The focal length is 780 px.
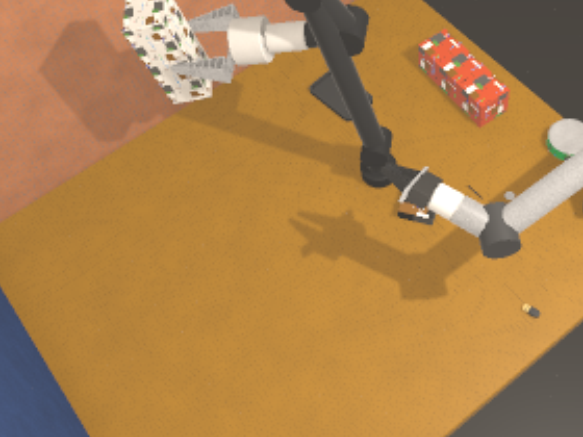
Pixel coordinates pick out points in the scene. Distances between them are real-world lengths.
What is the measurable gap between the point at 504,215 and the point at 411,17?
73.2cm

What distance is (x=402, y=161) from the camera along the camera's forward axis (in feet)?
5.10

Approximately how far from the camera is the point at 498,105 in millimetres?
1535

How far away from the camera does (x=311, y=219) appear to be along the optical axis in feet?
4.99

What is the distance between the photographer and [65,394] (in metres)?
1.43

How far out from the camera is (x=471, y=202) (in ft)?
3.90

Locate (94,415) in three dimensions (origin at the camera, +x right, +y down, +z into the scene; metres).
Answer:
(-0.337, 0.340, 1.399)

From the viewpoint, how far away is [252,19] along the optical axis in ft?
4.12

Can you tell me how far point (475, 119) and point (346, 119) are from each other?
0.27 m

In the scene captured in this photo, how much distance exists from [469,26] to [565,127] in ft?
4.27

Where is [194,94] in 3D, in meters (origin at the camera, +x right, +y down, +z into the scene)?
(-0.167, -0.217, 1.378)

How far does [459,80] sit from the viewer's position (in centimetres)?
154.4

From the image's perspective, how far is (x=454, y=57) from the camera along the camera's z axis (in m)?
1.57

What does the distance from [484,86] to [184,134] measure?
2.081ft

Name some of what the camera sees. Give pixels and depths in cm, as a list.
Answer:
- box [165, 44]: 126.3 cm
- can [567, 138]: 147.8 cm
